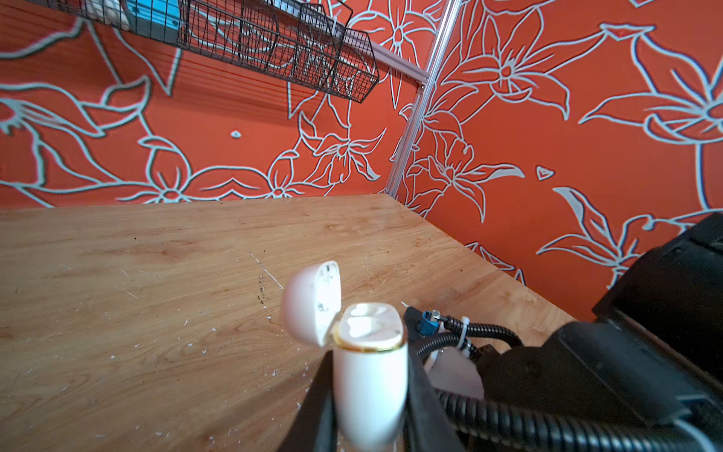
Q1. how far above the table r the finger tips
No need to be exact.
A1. ~8 inches

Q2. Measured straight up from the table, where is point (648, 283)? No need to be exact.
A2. ~10 inches

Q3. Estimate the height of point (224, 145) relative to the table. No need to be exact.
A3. ~4 inches

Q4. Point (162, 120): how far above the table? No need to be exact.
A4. ~6 inches

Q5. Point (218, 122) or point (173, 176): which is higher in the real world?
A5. point (218, 122)

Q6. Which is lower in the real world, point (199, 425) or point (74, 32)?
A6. point (199, 425)

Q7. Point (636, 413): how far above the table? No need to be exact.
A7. ~9 inches

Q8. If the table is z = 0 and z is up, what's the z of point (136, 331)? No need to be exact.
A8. ~0 inches

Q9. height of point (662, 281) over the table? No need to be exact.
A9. ~10 inches

